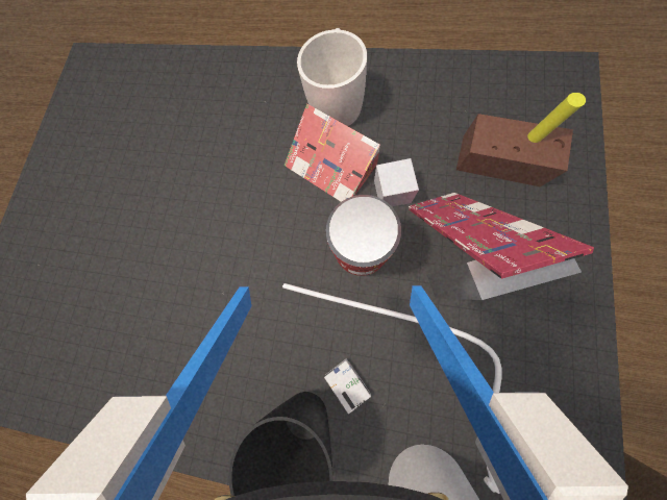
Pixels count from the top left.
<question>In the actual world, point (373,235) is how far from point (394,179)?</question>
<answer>~12cm</answer>
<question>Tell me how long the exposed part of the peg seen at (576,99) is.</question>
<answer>~6cm</answer>
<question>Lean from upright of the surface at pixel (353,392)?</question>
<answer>~90 degrees</answer>
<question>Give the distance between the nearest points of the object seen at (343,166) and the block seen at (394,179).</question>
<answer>~1cm</answer>
